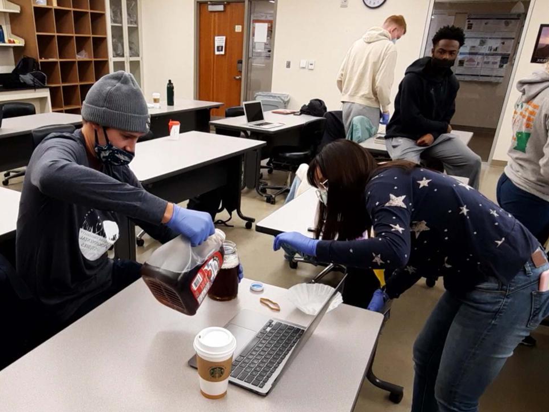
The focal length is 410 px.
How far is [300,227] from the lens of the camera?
1757 mm

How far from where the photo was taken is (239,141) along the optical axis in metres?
3.27

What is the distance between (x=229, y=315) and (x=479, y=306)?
2.25 ft

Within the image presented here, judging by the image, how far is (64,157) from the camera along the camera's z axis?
3.78 feet

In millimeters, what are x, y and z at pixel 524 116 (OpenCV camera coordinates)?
(1033, -370, 1592)

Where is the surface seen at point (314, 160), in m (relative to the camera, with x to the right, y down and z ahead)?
(0.12, -0.13, 1.19)

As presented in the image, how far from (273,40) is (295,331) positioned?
619 centimetres

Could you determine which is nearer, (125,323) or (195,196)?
(125,323)

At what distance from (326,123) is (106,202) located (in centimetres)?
300

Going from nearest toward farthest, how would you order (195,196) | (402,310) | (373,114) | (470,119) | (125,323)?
(125,323)
(402,310)
(195,196)
(373,114)
(470,119)

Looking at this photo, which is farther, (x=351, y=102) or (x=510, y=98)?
(x=510, y=98)

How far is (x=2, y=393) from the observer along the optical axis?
0.83m

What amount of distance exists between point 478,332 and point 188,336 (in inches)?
30.6

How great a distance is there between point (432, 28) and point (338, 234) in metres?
5.48

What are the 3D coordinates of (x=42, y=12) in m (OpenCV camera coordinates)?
(-3.19, -2.68, 5.93)

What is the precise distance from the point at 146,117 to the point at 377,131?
2.85 m

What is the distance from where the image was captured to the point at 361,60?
357cm

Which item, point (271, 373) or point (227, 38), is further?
point (227, 38)

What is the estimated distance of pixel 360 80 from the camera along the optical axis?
3.62m

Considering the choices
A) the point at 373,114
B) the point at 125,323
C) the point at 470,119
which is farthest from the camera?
the point at 470,119

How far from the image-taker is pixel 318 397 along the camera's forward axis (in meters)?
0.85

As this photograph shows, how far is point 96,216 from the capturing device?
1.36 meters

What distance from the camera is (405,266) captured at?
1.22 metres
